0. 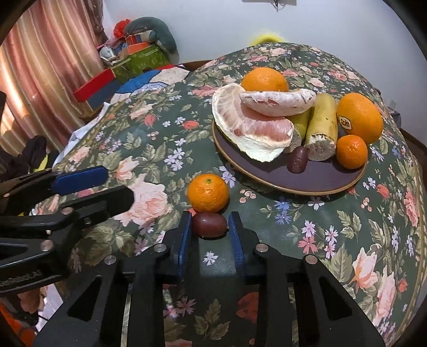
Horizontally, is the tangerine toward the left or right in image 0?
right
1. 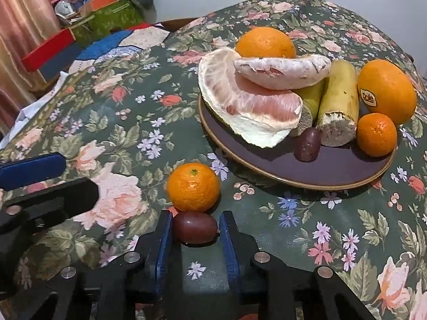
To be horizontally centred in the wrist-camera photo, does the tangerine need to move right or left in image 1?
left
